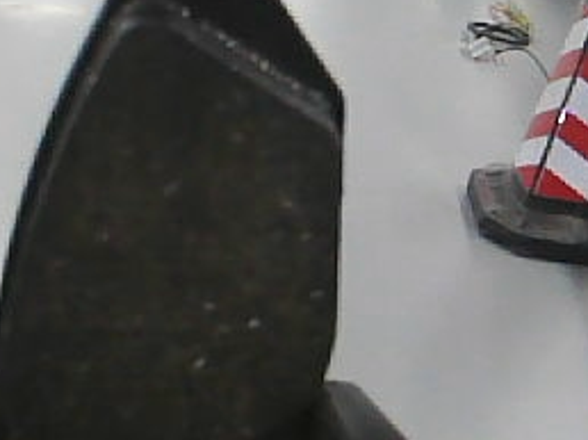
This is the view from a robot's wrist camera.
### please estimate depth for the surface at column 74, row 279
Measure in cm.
12.2 centimetres

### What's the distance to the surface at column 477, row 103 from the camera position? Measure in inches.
127.7 inches

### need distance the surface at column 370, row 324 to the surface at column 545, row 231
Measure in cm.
53.4 centimetres

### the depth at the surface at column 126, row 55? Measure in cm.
11.9 centimetres

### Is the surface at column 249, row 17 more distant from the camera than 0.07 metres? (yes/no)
yes

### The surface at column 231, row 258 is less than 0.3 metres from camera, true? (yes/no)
yes

